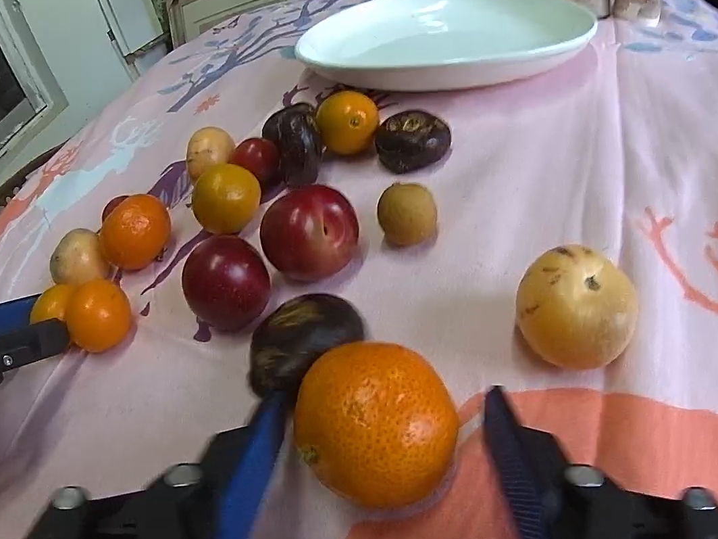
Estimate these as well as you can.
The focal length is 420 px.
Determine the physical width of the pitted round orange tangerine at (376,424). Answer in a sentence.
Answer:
To fit around the pitted round orange tangerine at (376,424), the fingers should spread 1.7 inches.
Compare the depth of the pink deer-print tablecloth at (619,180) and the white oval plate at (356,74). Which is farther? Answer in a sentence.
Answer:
Seen from the camera, of the pink deer-print tablecloth at (619,180) and the white oval plate at (356,74) the further one is the white oval plate.
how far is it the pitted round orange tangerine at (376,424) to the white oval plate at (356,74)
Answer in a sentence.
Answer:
The real-world distance between the pitted round orange tangerine at (376,424) and the white oval plate at (356,74) is approximately 9.2 inches.
